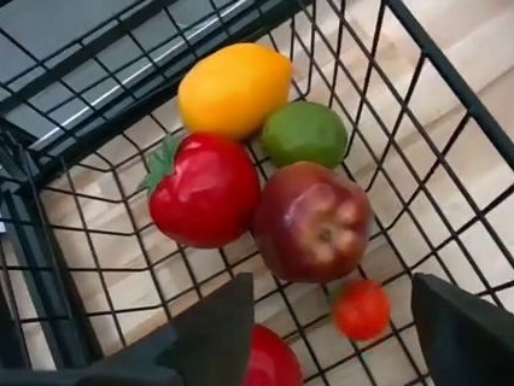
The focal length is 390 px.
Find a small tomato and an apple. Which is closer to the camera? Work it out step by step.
Small tomato: at (362, 310), depth: about 21.5 cm
Apple: at (311, 222), depth: about 18.3 cm
Compare the depths: 18.3 < 21.5
Answer: apple
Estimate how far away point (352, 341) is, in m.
0.237
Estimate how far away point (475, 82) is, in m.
0.263
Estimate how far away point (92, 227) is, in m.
0.293
